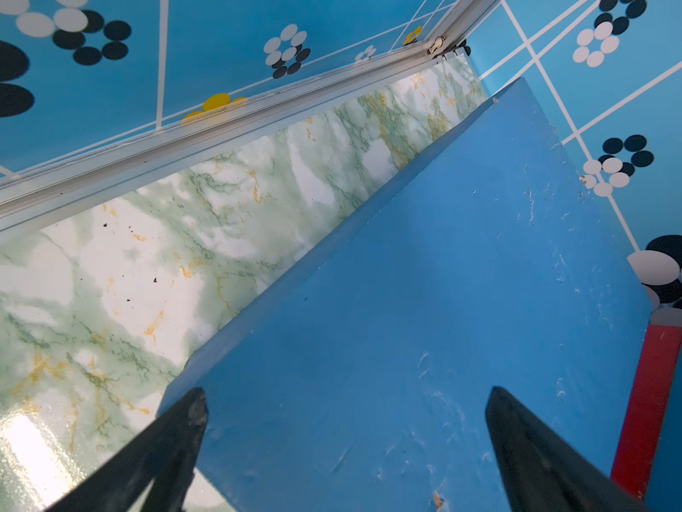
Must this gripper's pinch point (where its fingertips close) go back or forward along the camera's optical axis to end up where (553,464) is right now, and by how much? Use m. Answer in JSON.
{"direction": "back", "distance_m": 0.030}

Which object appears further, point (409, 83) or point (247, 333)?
point (409, 83)

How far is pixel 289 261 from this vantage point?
0.26 metres

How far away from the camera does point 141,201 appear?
0.697ft

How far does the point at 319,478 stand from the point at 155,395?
0.14 meters

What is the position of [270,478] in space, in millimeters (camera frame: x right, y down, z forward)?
(-28, 84, 120)

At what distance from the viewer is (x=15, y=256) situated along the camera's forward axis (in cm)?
17.9

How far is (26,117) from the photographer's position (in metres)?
0.17

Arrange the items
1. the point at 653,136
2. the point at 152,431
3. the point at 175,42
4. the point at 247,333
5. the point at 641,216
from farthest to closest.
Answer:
the point at 641,216 > the point at 653,136 > the point at 175,42 > the point at 247,333 > the point at 152,431

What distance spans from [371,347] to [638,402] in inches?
12.67

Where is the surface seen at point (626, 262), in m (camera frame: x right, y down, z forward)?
(0.281, 0.005, 0.281)

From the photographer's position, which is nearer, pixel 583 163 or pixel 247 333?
pixel 247 333

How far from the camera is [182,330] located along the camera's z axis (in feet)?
0.70

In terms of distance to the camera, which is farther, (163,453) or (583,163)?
(583,163)

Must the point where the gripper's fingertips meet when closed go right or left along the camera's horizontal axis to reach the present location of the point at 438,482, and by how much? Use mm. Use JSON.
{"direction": "right", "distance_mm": 51}

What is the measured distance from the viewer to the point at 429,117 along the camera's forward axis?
36.3 centimetres

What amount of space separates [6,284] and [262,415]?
0.611 ft

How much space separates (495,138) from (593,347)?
178 millimetres

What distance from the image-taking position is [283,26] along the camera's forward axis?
0.23 m

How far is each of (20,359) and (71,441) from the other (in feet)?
0.18

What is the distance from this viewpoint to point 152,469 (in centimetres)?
7.5

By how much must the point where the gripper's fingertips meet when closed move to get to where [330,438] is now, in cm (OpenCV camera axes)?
(-0.5, 3.2, 3.6)

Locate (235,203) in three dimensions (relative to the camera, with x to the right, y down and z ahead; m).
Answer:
(-0.089, -0.043, 0.242)

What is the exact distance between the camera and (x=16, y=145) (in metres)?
0.19

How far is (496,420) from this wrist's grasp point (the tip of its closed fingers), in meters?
0.05

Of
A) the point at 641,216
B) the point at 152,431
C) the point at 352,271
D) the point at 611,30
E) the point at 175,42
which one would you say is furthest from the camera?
the point at 641,216

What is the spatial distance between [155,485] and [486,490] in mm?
173
